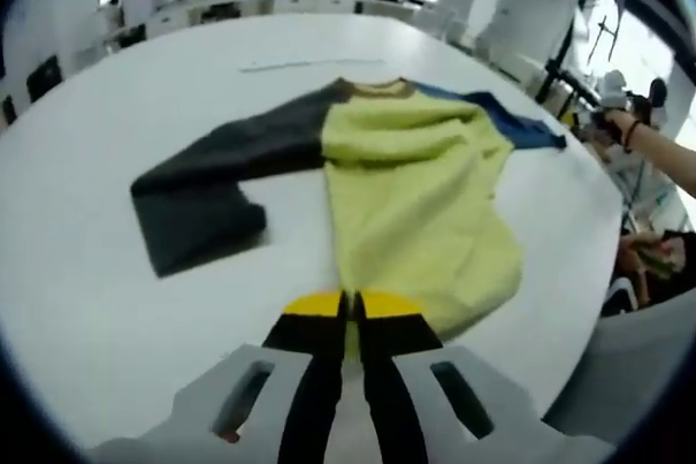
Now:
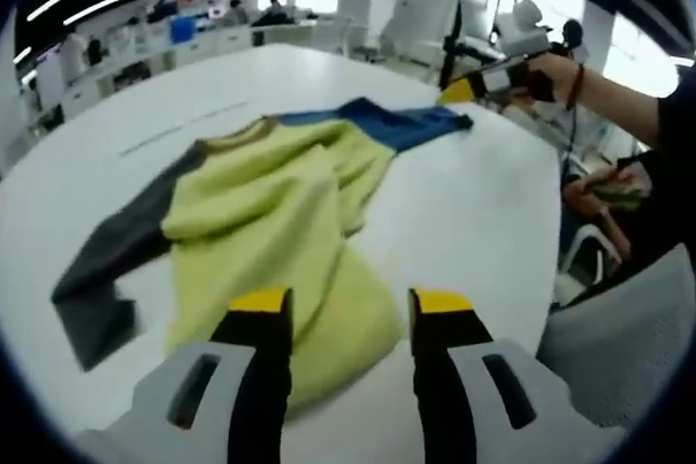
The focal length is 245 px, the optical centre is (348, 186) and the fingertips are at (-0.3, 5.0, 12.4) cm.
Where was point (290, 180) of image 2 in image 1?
[457, 137]
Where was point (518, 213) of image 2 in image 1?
[591, 229]
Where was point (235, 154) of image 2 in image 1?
[384, 102]
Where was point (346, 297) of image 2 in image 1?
[489, 244]
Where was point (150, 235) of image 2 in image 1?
[298, 147]
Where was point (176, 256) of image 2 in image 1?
[330, 173]
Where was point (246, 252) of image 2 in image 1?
[415, 186]
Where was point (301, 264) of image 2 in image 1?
[458, 209]
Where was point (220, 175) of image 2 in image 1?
[376, 114]
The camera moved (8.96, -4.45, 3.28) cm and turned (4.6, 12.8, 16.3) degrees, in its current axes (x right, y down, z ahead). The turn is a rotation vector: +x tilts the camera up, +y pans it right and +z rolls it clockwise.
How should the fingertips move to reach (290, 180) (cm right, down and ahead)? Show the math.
Same point in image 1: (457, 137)
Lens distortion: too large to triangulate
Depth ≈ 20.8 cm
Right of the camera = (x - centre x) · depth / focal length = (290 - 348) · 20.8 / 245 = -4.9 cm
Down from the camera = (y - centre y) · depth / focal length = (180 - 186) · 20.8 / 245 = -0.5 cm
From the fingertips = (right, down, depth) - fingertips = (-4.9, -0.5, 20.8) - (-0.3, 5.0, 12.4) = (-4.6, -5.5, 8.4) cm
Would closing now pinch that exact spot? no
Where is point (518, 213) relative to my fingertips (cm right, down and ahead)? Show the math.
Same point in image 1: (591, 229)
Lens distortion: too large to triangulate
Depth ≈ 25.3 cm
Right of the camera ≈ 21.4 cm
Down from the camera ≈ 3.4 cm
From the fingertips = (right, down, depth) - fingertips = (21.4, 3.4, 25.3) - (-0.3, 5.0, 12.4) = (21.7, -1.6, 12.9) cm
Would closing now pinch that exact spot? no
